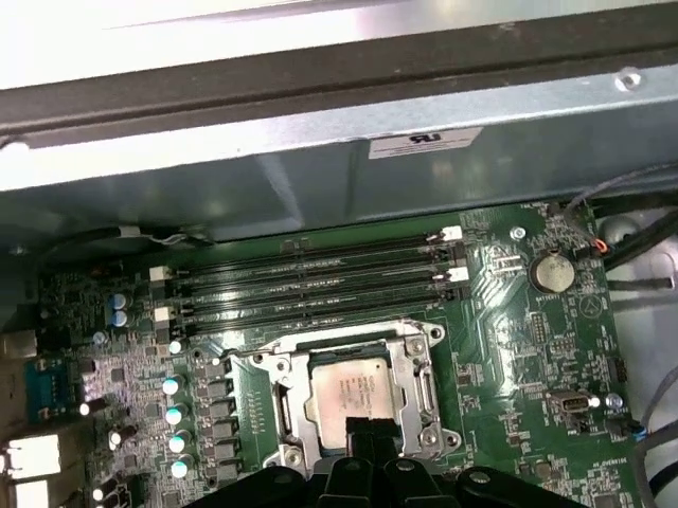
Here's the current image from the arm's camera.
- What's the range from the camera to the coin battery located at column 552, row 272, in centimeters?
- About 21.8 cm from the camera.
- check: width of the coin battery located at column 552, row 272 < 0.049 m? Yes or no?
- Yes.
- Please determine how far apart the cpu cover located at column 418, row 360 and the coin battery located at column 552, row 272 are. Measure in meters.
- roughly 0.084 m
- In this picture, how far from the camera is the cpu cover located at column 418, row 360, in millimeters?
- The cpu cover located at column 418, row 360 sits about 215 mm away.
